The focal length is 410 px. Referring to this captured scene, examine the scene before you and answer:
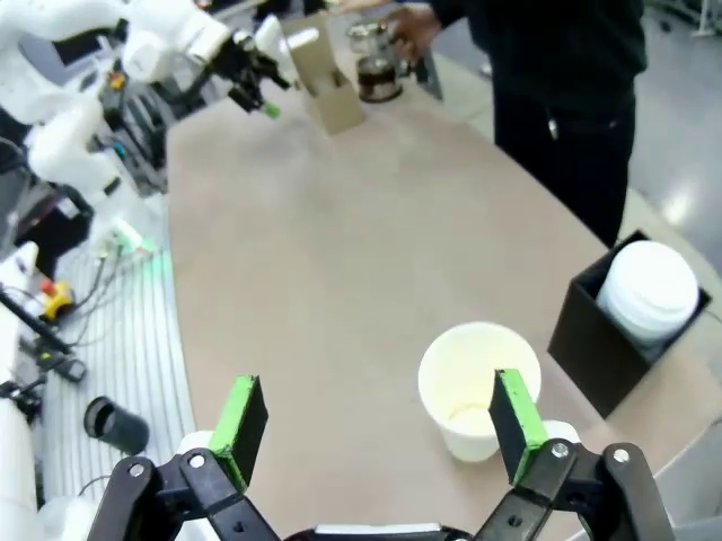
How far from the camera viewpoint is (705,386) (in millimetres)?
358

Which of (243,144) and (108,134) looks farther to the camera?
(108,134)

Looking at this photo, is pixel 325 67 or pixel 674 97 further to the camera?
pixel 674 97

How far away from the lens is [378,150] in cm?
73.1

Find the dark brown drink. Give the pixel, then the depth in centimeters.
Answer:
[376,78], 80.2 centimeters

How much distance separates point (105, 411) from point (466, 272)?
636 mm

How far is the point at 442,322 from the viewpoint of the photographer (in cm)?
50.0

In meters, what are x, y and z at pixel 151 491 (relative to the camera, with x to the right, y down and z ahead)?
(-0.050, 0.051, 0.080)

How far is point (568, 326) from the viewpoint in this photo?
0.371m

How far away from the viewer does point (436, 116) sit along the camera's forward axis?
2.499ft

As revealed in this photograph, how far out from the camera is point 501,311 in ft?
1.607

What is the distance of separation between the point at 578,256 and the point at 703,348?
1108mm

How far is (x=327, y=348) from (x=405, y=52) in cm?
62.7

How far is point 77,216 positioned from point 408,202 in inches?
79.88

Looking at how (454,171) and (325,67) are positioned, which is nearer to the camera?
(454,171)

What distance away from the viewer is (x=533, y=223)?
0.559 meters

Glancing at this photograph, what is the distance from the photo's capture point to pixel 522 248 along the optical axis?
0.538 metres

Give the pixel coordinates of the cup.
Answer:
(478, 388)

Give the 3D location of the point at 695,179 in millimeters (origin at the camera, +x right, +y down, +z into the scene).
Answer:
(1772, -527, 1616)
